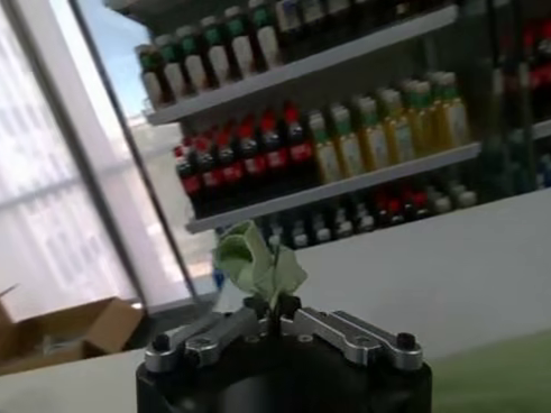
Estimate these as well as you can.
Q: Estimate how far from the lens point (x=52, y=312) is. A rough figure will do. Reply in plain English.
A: Around 205 centimeters.
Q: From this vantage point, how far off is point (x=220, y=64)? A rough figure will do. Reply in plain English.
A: Looks like 104 centimeters.
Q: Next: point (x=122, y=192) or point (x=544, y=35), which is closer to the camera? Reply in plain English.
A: The nearer one is point (x=544, y=35).
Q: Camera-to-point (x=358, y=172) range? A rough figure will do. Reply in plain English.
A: About 111 centimeters.
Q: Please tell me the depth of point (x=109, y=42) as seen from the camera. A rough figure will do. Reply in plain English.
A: Depth: 152 centimeters.
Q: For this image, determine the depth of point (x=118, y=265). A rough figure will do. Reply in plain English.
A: Roughly 200 centimeters.
